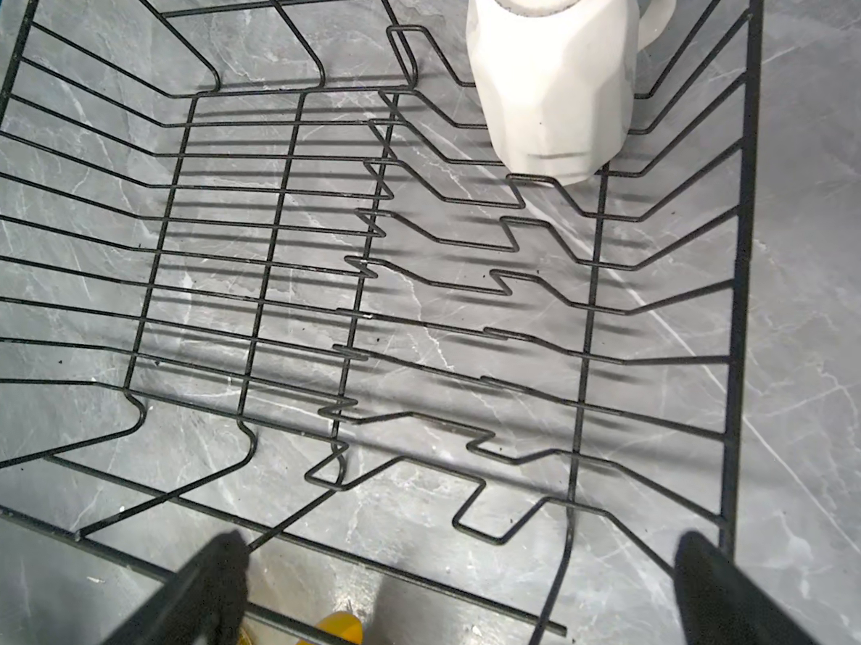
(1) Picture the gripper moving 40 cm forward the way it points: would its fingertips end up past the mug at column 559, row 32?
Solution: Yes
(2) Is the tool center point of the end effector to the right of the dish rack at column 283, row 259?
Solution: Yes
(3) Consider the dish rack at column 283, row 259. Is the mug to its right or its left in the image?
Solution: Right
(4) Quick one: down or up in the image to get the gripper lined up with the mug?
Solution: Up
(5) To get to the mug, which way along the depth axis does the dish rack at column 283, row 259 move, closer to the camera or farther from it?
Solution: Closer
